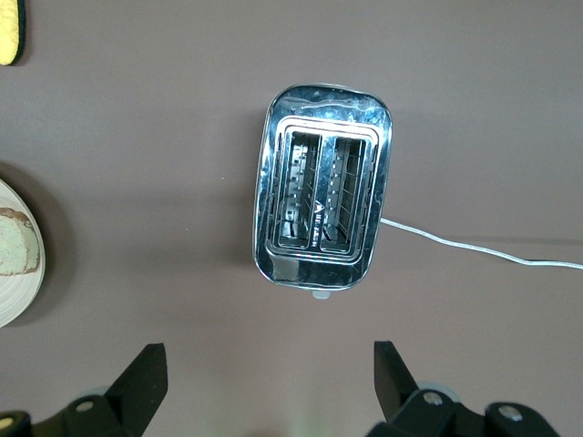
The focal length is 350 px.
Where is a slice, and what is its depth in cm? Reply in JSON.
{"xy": [19, 241], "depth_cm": 55.3}
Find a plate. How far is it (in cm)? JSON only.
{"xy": [19, 289], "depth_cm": 59.4}
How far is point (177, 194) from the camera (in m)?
0.597
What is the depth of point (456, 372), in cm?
67.6
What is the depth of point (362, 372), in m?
0.672
